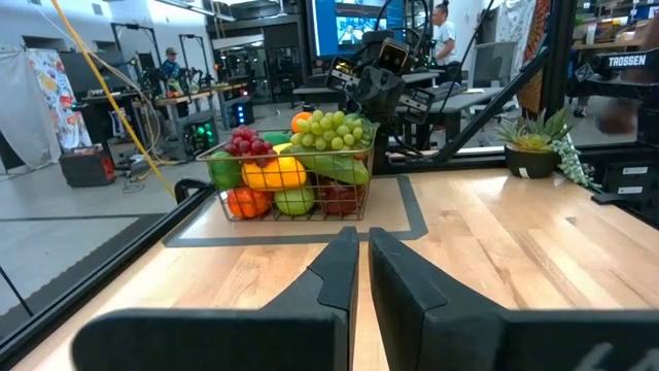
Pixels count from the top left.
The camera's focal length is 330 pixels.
| the person seen at 170,61 distance from lens | 4.6 metres |
| depth reading for the spot at pixel 58,99 | 4.1 metres |
| the spot at pixel 69,158 range from camera | 3.7 metres |
